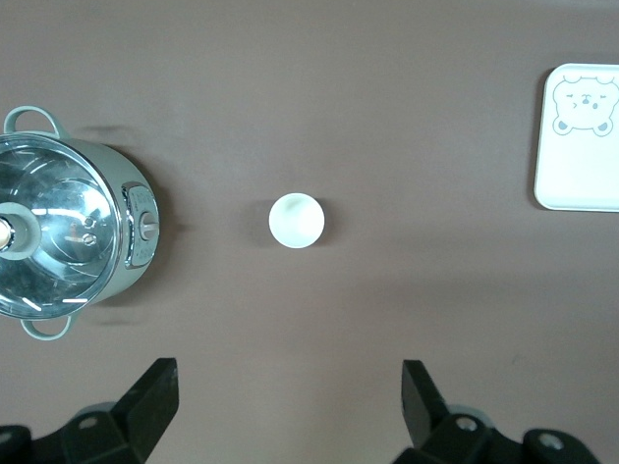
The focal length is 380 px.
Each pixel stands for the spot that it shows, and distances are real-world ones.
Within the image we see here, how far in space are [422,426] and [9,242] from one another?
1.634ft

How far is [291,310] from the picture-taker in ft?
2.07

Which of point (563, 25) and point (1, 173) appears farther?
point (563, 25)

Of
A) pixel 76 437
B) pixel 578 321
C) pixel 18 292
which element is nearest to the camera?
pixel 76 437

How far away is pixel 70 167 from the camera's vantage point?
54.4 cm

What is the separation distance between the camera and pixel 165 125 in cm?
60.3

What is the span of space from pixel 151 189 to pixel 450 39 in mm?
522

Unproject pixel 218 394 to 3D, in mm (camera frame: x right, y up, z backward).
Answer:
(-156, -280, -649)

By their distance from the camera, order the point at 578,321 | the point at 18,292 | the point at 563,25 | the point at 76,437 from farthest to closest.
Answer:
the point at 578,321, the point at 563,25, the point at 18,292, the point at 76,437

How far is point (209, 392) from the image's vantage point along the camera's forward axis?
64.9 centimetres

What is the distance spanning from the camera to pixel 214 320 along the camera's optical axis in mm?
635

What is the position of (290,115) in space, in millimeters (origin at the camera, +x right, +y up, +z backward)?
(-30, 183, -597)

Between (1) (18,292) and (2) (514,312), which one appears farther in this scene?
(2) (514,312)

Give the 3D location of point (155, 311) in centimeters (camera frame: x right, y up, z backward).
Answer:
(-25.7, -13.3, -63.6)

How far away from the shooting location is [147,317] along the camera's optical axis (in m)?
0.64

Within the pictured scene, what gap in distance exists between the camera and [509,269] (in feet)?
2.01

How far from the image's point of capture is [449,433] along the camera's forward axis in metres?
0.10

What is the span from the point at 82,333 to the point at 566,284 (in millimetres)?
812

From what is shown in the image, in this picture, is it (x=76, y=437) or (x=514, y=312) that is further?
(x=514, y=312)

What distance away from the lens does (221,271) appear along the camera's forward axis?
62.6cm

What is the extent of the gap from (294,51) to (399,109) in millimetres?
185

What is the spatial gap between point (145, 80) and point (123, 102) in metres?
0.05

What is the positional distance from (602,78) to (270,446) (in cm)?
80.2
